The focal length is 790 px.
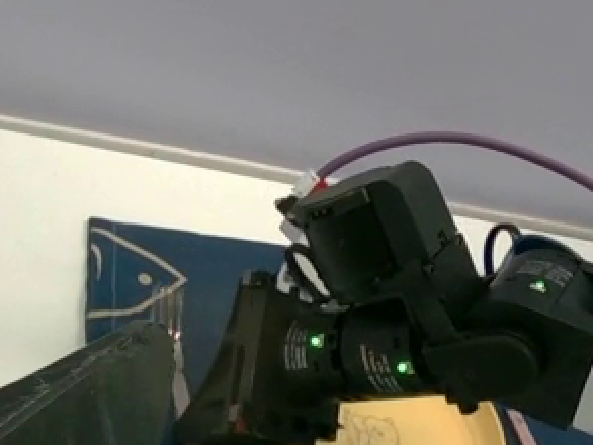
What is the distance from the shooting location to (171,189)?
74.2 centimetres

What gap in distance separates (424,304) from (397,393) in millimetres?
56

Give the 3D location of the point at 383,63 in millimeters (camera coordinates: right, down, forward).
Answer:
(87, -156, 779)

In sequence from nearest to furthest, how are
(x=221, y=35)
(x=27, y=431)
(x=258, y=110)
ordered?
(x=27, y=431)
(x=221, y=35)
(x=258, y=110)

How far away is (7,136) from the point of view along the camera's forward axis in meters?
0.723

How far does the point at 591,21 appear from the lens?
0.775 metres

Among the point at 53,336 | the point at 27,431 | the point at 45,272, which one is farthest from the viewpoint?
the point at 45,272

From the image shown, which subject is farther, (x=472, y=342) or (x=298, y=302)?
(x=298, y=302)

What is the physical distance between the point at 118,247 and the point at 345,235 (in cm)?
31.1

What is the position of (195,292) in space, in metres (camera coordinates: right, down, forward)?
(-0.077, 0.055, 0.642)

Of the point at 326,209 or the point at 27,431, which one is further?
the point at 326,209

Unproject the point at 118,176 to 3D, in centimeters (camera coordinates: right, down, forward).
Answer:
(-15.3, -3.9, 73.0)

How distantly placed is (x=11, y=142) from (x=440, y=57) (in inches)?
15.76

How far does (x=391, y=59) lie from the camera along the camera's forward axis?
0.776m

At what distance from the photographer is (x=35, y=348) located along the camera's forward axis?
0.556 metres

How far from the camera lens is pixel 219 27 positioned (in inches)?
28.93

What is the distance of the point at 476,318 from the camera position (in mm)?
357

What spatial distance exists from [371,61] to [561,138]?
25.1cm

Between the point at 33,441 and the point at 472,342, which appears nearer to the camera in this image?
the point at 33,441

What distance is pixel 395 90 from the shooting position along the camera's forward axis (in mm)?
800

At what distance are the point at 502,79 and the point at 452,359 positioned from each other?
51.8 centimetres

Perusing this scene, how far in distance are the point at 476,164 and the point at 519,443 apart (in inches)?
13.96

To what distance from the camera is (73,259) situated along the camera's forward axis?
633 mm
